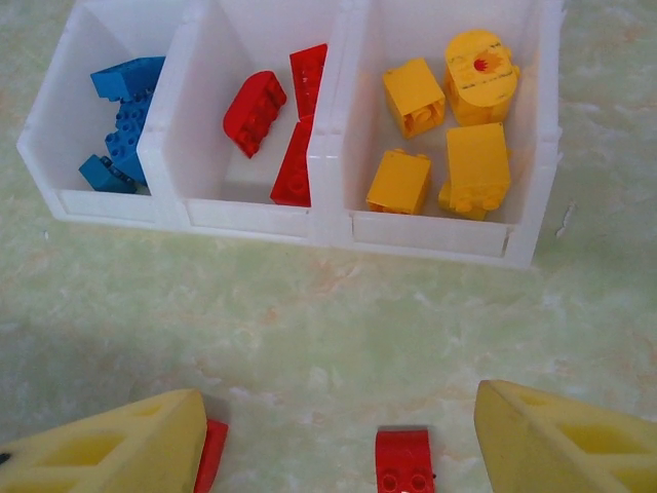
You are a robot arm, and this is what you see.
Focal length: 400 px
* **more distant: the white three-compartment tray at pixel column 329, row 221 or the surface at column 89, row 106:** the surface at column 89, row 106
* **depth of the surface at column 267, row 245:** 0.309 m
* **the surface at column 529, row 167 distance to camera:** 0.209 m
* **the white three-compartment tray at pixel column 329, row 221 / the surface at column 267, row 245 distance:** 0.076 m
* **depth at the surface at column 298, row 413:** 0.268 m
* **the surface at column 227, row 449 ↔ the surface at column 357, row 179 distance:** 0.203 m
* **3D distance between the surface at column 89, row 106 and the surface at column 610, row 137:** 0.406 m
